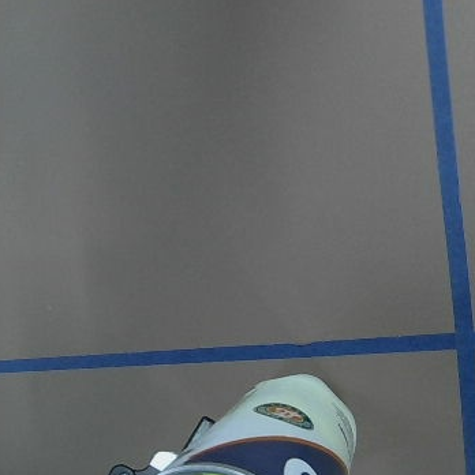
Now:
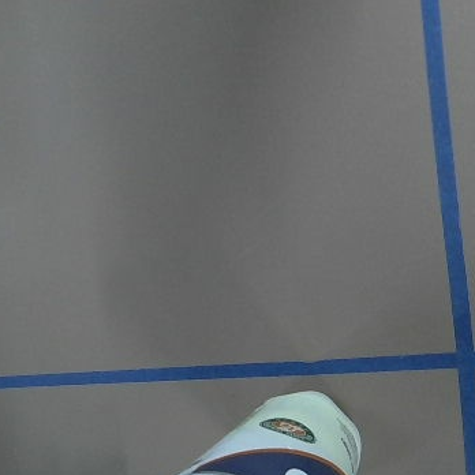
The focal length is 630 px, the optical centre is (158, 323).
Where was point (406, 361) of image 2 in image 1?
[403, 342]
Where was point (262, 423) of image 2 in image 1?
[256, 409]
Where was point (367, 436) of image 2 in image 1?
[362, 420]
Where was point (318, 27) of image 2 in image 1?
out of view
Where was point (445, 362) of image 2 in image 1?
[444, 343]
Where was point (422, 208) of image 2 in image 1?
[421, 182]
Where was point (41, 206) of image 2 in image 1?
[20, 182]
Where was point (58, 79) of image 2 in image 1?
[37, 48]
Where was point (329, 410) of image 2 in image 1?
[324, 394]
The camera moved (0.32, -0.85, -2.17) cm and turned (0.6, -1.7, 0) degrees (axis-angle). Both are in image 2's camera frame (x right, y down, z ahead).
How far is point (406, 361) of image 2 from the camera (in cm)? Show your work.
Same point in image 1: (403, 342)
Lens distortion: small
Corrected for the turn = (403, 342) rotated by (-0.6, 1.7, 0) degrees = (425, 349)
Parallax in x = 425 − 406 = 19 px
Pixels from centre = 425 − 158 = 267 px
Depth = (focal length × move right − pixels from centre × move ahead) / parallax = (630 × 0.32 − 267 × (-2.17)) / 19 = (201.6 − (-579.39)) / 19 = 780.99 / 19 = 41.1 cm
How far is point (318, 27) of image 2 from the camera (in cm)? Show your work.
Same point in image 1: out of view, so can't triangulate
Depth ≈ 41.2 cm
